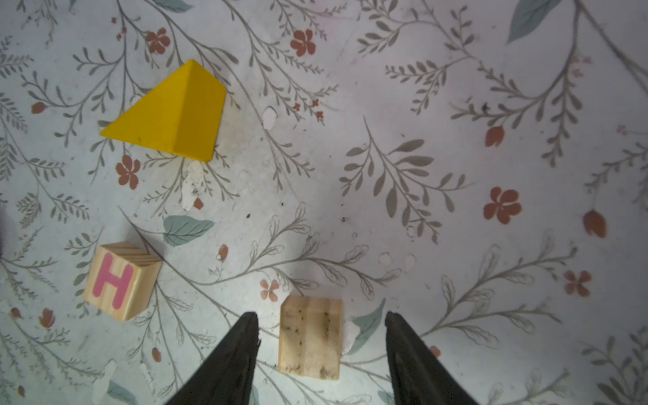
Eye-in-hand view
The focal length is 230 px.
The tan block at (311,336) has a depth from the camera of 10.7 cm.
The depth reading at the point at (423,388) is 6.2 cm.
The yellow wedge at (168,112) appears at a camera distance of 10.2 cm.
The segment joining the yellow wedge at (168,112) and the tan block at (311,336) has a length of 11.7 cm.
